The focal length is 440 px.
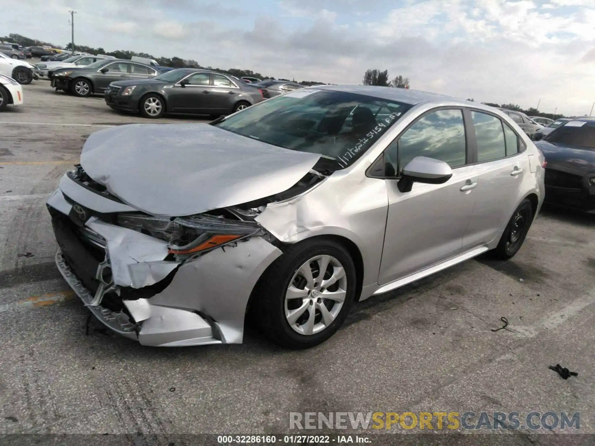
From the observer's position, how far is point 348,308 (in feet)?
9.52

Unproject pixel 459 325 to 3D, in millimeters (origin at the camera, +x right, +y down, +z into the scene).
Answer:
(1216, 768, 3348)

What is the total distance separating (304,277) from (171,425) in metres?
1.03

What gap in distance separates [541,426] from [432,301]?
4.39 ft

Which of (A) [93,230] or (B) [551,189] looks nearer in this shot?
(A) [93,230]

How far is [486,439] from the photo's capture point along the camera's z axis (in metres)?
2.29

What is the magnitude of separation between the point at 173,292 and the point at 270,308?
0.54 meters

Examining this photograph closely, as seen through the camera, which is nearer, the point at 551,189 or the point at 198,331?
the point at 198,331

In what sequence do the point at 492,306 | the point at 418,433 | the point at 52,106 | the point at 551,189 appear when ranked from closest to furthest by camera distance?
1. the point at 418,433
2. the point at 492,306
3. the point at 551,189
4. the point at 52,106

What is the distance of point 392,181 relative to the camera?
2.98m

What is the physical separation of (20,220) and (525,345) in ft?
14.6

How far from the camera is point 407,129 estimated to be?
10.3 ft

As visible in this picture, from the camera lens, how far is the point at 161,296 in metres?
2.27

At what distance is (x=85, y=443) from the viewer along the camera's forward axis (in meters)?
1.93

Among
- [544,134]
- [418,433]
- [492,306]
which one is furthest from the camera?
[544,134]

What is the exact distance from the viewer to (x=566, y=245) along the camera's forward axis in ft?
18.2

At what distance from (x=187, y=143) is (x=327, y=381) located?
5.82 ft

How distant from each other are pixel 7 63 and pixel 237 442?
1733 cm

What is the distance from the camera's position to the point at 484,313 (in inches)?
141

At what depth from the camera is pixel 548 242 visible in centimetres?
559

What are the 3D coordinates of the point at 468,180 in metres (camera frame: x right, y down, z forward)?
(1.37, -0.34, 3.56)

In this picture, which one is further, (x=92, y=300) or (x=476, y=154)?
(x=476, y=154)

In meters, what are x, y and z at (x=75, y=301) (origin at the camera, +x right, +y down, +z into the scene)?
(-1.47, 0.52, 2.93)
